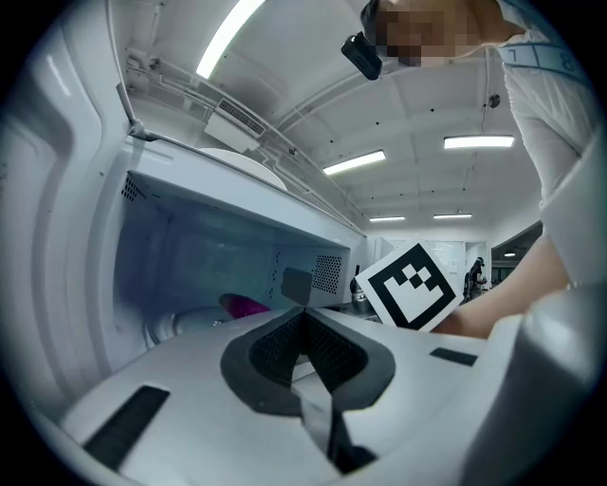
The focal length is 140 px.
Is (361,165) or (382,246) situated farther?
(361,165)

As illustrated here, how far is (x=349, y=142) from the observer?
2.734m

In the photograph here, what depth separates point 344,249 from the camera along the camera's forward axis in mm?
238

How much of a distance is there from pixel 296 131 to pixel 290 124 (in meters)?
0.339

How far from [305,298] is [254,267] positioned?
193 mm

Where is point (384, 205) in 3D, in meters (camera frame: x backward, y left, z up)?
(-4.937, -3.070, 1.322)

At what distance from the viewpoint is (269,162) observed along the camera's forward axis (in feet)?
9.053

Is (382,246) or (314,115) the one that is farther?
(314,115)

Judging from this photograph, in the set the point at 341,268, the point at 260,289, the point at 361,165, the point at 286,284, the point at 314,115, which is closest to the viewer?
the point at 341,268

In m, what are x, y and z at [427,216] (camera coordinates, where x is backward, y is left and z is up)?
(-4.312, -4.586, 0.868)

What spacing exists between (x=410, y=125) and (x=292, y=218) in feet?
10.882

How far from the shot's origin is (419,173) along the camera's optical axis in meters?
3.050

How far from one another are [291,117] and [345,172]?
223.9cm

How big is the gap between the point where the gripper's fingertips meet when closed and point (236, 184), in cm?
12.6

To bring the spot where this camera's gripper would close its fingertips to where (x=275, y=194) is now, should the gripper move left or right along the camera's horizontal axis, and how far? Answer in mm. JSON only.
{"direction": "left", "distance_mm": 37}

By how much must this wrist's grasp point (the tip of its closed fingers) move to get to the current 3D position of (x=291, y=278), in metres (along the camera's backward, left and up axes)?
(-0.223, 0.037, -0.038)

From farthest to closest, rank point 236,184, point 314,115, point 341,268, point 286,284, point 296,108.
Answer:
point 314,115 > point 296,108 > point 286,284 > point 341,268 > point 236,184

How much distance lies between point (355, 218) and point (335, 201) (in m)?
1.638

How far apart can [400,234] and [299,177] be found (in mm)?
4313

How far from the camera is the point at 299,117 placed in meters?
2.139

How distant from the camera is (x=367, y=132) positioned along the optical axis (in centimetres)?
233.7

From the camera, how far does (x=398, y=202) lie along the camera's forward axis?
4458mm

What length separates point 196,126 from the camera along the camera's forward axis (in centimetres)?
182.8

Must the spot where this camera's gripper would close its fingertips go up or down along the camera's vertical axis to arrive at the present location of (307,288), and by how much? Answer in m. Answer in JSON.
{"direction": "down", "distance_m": 0.045}

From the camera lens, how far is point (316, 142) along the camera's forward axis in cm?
291.3

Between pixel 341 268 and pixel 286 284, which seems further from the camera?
pixel 286 284

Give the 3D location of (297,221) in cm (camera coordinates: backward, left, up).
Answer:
(-16.2, 0.7, 2.1)
